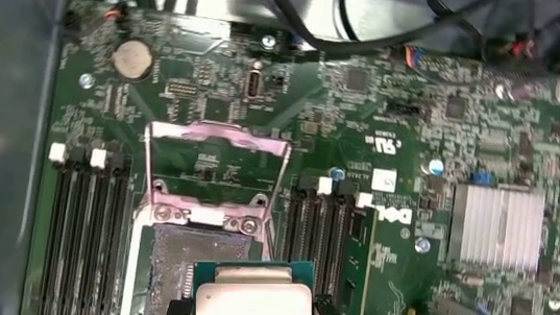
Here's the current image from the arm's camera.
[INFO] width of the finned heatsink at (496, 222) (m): 0.045
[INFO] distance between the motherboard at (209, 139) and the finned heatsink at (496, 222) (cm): 15.9
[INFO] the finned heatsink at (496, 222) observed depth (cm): 21.7
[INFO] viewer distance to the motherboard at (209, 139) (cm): 22.6
